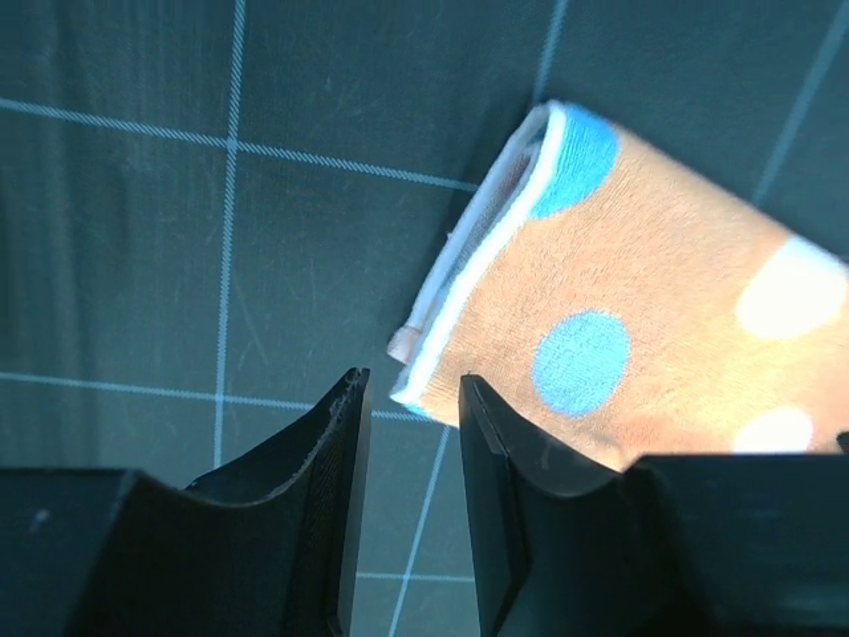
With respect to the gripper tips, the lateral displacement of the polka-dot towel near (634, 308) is 8.9cm to the right.
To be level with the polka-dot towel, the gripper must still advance 5.7cm.
